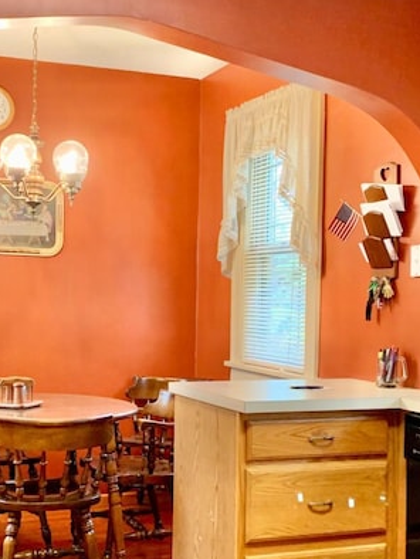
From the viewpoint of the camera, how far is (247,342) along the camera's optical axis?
16.7ft

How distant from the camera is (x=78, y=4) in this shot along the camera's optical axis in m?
2.83

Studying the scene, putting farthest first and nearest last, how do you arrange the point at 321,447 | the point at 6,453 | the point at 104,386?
the point at 104,386 > the point at 6,453 > the point at 321,447

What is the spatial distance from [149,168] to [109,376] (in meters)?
1.38

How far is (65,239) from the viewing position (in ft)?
17.6

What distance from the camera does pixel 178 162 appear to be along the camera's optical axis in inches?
225

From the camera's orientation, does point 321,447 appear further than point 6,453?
No

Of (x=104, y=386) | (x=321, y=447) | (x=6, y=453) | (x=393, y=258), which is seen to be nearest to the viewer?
(x=321, y=447)

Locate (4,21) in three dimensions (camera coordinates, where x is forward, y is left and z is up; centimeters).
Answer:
(277, 66, 82)

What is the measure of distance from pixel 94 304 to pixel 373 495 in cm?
272

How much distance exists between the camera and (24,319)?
17.2ft

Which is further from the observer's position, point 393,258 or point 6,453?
point 6,453

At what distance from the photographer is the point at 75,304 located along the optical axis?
5379 mm

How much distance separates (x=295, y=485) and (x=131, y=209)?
115 inches

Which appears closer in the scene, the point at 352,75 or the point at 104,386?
the point at 352,75

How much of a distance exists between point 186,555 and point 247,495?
0.57 metres

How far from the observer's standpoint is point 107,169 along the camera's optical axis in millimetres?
5472

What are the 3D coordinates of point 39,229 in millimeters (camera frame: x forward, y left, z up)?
(5288, 1057, 309)

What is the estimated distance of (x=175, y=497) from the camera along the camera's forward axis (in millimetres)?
3456

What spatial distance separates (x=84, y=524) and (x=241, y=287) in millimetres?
1967

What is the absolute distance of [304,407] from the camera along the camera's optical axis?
118 inches

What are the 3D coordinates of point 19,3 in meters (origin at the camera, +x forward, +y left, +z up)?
(2.75, 0.61, 0.87)

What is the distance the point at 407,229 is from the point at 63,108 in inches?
102
